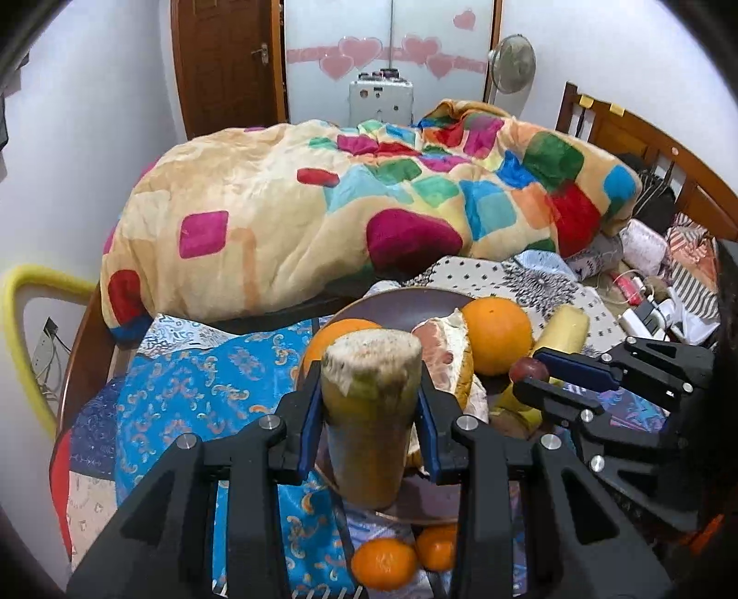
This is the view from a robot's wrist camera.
### i need the depth for point (480,177)
A: 1175 mm
B: 539 mm
C: 5577 mm
D: 2559 mm
B: 539 mm

### i need the depth for point (303,346)
A: 234 mm
B: 842 mm
C: 444 mm
A: 234 mm

### i need the depth for point (425,90)
A: 1551 mm
B: 2472 mm
A: 1551 mm

### i need the depth for point (427,191)
A: 237 mm
B: 2105 mm
C: 491 mm
D: 1016 mm
C: 491 mm

### i need the depth for point (316,206)
A: 953 mm
B: 436 mm
C: 200 mm
D: 2082 mm
B: 436 mm

### i need the depth for point (298,91)
A: 727 mm
B: 1429 mm
C: 370 mm
D: 188 mm
B: 1429 mm

